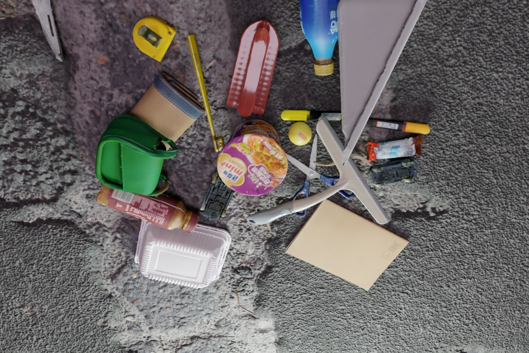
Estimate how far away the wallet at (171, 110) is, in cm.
74.2
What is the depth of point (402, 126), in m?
0.78
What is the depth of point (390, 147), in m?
0.79
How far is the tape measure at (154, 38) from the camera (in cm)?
68.0
